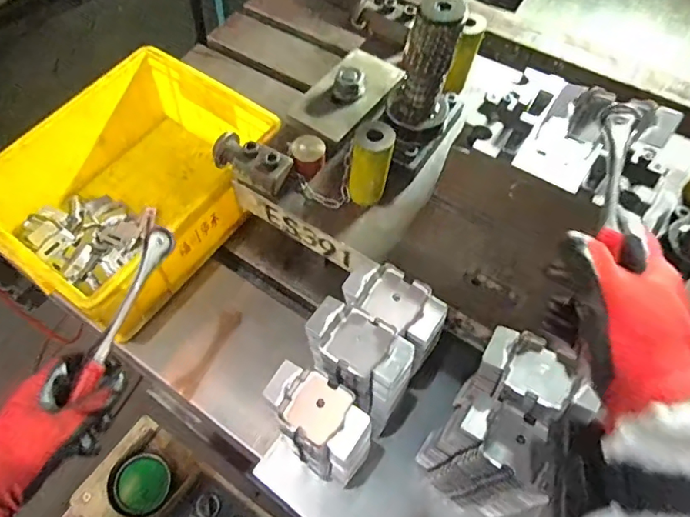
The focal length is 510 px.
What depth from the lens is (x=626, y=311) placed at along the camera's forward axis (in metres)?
0.320

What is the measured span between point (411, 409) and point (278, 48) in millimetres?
701

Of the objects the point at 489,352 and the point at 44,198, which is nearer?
the point at 489,352

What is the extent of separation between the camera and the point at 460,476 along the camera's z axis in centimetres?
49.6

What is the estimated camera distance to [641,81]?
823 mm

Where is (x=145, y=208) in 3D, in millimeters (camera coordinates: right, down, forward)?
(-288, -72, 696)

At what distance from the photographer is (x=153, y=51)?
0.700 m

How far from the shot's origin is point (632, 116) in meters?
0.439

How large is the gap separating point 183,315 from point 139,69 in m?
0.363

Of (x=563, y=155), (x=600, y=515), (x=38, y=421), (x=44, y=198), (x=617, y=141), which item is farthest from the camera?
(x=44, y=198)

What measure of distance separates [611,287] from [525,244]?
0.697ft

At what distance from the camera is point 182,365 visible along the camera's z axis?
24.23 inches

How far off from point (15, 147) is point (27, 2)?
2.233 meters

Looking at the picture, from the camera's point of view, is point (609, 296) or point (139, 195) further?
point (139, 195)

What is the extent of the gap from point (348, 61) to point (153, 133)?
326mm

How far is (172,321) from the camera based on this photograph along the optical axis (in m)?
0.643

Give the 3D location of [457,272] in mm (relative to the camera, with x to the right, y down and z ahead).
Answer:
(116, 15, 563)

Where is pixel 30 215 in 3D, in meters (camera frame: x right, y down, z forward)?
(-0.441, -0.060, 0.657)

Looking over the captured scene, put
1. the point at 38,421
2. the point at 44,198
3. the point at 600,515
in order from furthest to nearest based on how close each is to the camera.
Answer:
the point at 44,198
the point at 38,421
the point at 600,515

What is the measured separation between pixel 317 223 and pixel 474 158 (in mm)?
176

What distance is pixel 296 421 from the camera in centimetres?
43.9

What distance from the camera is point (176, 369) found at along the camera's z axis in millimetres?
611

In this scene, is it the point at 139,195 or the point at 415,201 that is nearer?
the point at 415,201
